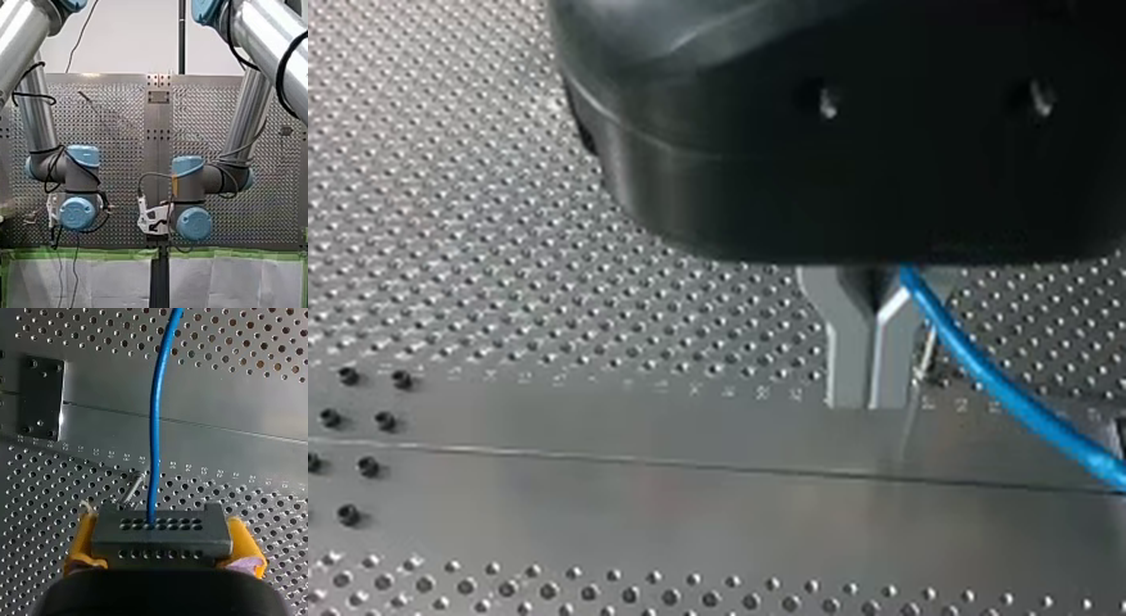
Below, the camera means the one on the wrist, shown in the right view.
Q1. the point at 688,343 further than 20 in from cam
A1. Yes

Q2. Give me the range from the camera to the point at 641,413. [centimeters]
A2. Somewhere near 56.1 cm.

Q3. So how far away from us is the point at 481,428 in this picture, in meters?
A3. Its depth is about 0.552 m.

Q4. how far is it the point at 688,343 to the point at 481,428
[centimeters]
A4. About 13.1 cm, straight-line.

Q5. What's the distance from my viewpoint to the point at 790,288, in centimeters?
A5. It's 63.4 cm away.

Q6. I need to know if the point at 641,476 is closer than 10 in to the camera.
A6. No

